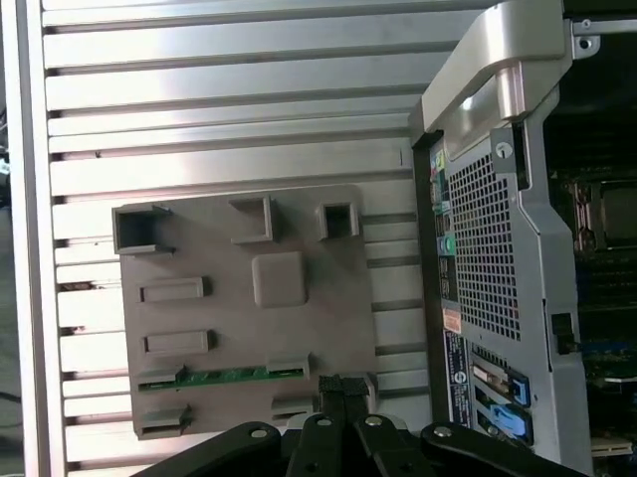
When you look at this picture and think about how far things are from the camera, which would you say is nearer, the spot at pixel (403, 342) or the spot at pixel (235, 459)? spot at pixel (235, 459)
When you look at this picture and think about how far things are from the camera, which would you say is nearer, the spot at pixel (530, 137) or the spot at pixel (121, 125)? spot at pixel (530, 137)
Compute the depth of the grey tray at (230, 328) in camera coordinates. Measure in m. Leave out the unit. 0.35
how far away is the spot at pixel (121, 125) from the grey tray at (230, 328)
Measure in m. Leave out the unit. 0.21
What is the depth value of the spot at pixel (64, 114), in m? Leave out the unit. 0.36
How much distance separates the camera from the spot at pixel (601, 151), in m? Leave out the unit. 0.35
